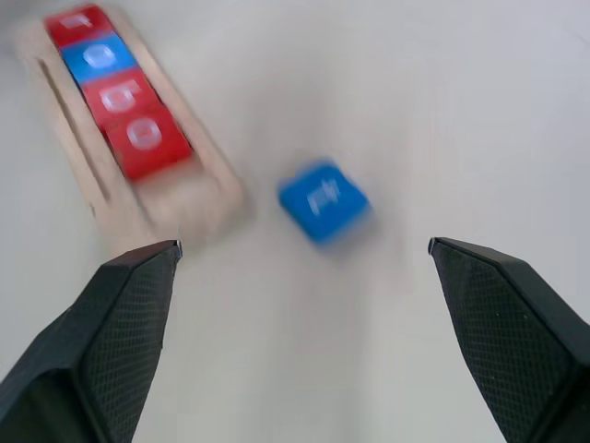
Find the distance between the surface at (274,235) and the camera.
16 cm
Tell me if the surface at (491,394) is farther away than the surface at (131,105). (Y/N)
N
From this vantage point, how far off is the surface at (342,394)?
13 cm
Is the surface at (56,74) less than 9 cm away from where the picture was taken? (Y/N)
N
